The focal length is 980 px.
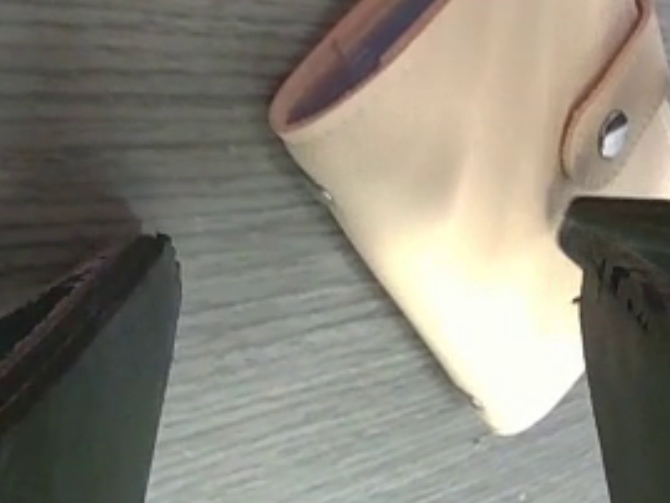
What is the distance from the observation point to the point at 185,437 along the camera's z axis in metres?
0.17

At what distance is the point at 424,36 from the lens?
0.503 ft

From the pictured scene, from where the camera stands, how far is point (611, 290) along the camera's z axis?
0.13 metres

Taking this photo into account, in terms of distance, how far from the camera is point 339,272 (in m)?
0.19

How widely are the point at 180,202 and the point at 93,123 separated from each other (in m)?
0.02

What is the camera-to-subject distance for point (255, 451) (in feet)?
0.62

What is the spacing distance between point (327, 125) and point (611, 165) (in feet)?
0.24

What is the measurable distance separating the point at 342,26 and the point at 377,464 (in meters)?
0.10

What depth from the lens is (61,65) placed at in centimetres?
13.4

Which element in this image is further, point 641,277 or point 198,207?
point 198,207

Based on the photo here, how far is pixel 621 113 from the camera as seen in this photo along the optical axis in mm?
190

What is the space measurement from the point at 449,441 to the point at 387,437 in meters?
0.02

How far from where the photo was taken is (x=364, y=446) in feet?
0.69

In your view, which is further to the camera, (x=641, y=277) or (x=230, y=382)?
(x=230, y=382)

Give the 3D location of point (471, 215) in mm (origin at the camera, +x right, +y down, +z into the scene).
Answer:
(25, -7, 177)

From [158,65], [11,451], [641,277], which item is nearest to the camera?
[11,451]

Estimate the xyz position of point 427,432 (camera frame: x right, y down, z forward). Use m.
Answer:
(0.021, 0.040, 0.223)

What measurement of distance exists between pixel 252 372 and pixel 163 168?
0.151 feet

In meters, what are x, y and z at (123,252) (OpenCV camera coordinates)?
(-0.029, 0.000, 0.140)

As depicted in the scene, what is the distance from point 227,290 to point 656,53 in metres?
0.10

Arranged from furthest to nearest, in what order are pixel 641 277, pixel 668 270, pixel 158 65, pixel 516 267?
pixel 516 267, pixel 668 270, pixel 158 65, pixel 641 277

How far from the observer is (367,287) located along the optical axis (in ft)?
0.63

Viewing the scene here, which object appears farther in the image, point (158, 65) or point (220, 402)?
point (220, 402)
